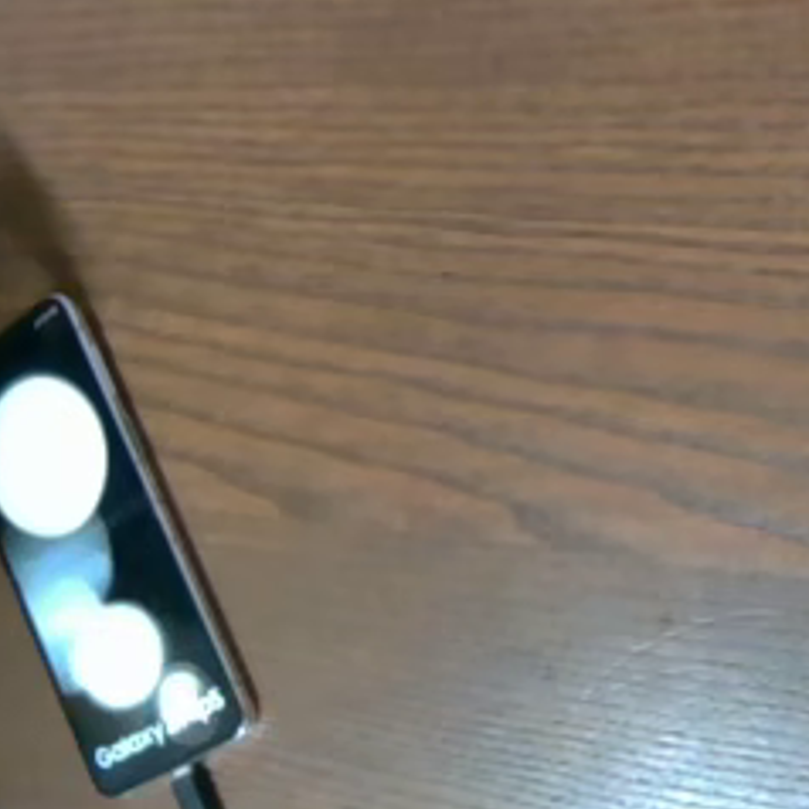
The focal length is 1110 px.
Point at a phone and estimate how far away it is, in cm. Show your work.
Pixel: (124, 620)
Edge pixels: (3, 332), (183, 762)
Span in pixels = √((183 − 3)² + (762 − 332)²) = 466 px
Physical span ≈ 16.2 cm
Depth = focal length × physical span / span in pixels = 1110 × 16.2 / 466 = 38.6 cm
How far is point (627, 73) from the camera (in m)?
0.307
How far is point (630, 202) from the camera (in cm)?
30.7
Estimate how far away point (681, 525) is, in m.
0.305
